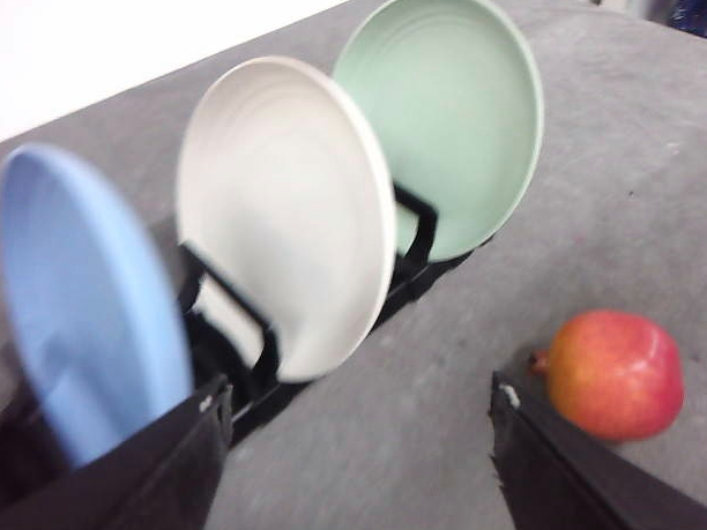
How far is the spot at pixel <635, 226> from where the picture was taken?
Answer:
47.9 cm.
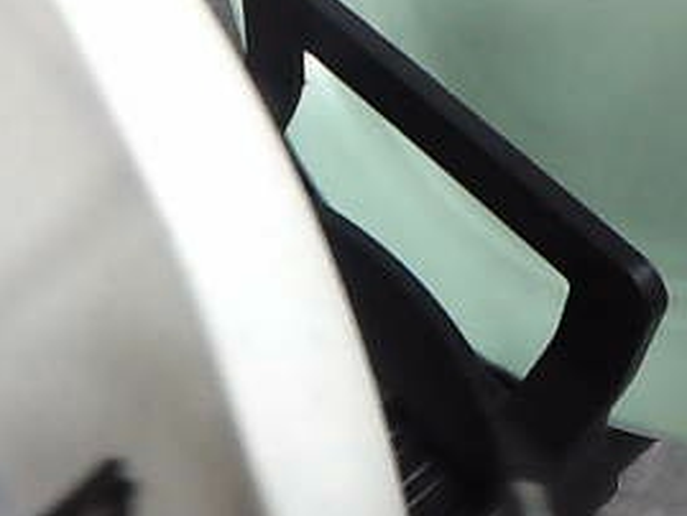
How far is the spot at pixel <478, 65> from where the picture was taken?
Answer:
25.6 cm.
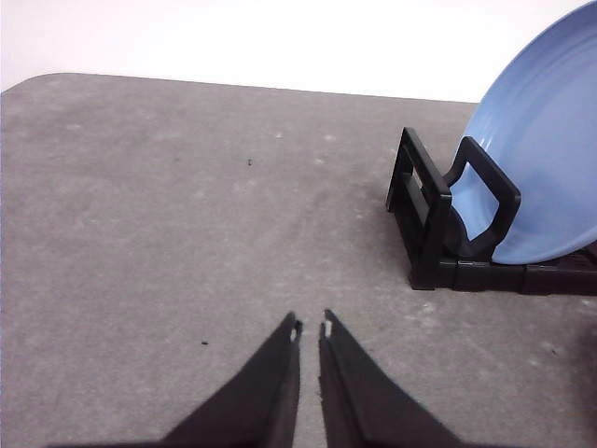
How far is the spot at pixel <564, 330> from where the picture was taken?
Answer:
29.0 cm.
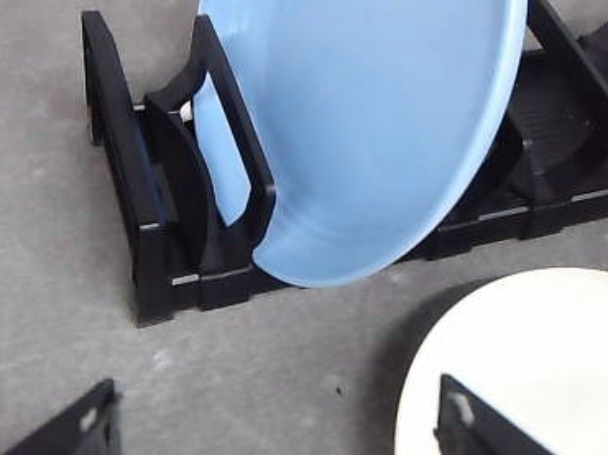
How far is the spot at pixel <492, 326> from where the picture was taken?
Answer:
35.2 cm.
